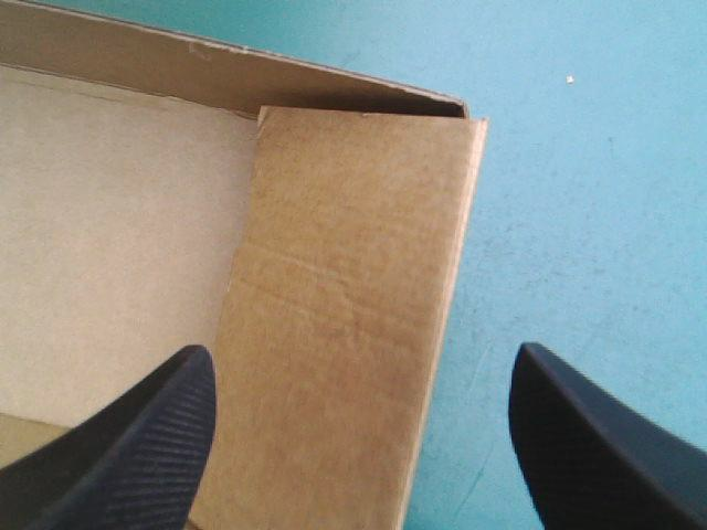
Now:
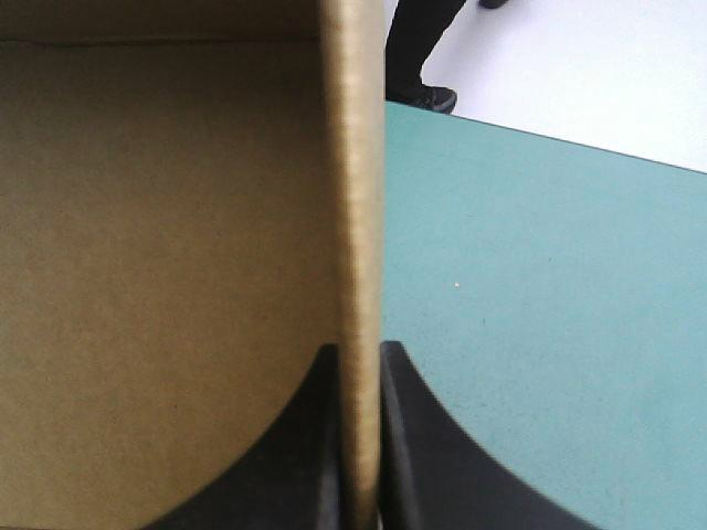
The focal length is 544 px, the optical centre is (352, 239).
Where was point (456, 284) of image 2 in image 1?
[569, 77]
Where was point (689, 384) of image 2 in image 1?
out of view
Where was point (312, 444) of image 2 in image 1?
on the gripper
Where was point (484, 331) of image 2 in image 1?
[609, 157]
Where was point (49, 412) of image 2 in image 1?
out of view
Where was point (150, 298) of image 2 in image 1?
out of view
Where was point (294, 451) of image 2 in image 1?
on the gripper
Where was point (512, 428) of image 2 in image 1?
[640, 306]
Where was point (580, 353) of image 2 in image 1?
out of view
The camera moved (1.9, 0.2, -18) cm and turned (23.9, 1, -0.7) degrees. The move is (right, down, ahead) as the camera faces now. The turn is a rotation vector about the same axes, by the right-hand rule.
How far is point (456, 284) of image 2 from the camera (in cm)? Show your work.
Match in image 1: (569, 77)
Lens distortion: small
Corrected for the turn = (569, 77) rotated by (-23.9, -1, 0.7) degrees = (552, 312)
Disparity in x = 552 - 456 = 96 px
Pixels from centre = 552 - 352 = 200 px
Depth = (focal length * move right - pixels from centre * move ahead) / disparity = (544 * 1.9 - 200 * (-18)) / 96 = (1033.6 - (-3600)) / 96 = 4633.6 / 96 = 48.3 cm
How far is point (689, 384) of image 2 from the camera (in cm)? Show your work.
Match in image 1: out of view, so can't triangulate
Estimated depth: about 44.7 cm
